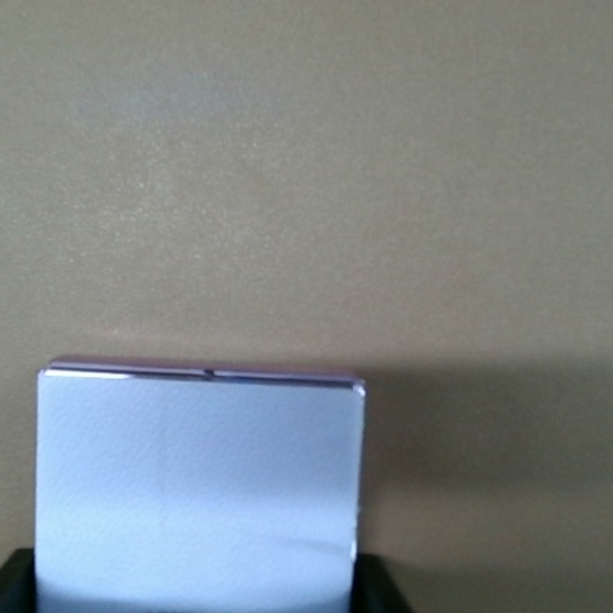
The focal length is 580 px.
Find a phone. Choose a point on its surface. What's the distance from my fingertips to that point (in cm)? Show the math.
Where the fingertips would meet: pixel (202, 571), depth ≈ 16.4 cm
Phone: pixel (196, 538), depth ≈ 13.1 cm
Ahead = object depth − fingertip depth = 13.1 − 16.4 = -3.3 cm
Right of the fingertips ≈ 0.1 cm
Down from the fingertips ≈ -2.0 cm
Total distance = √(ahead² + right² + down²) = √((-3.3)² + 0.1² + (-2.0)²) = 3.9 cm
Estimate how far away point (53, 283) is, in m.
0.148
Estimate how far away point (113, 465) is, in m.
0.131
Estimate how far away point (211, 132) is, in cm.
14.1
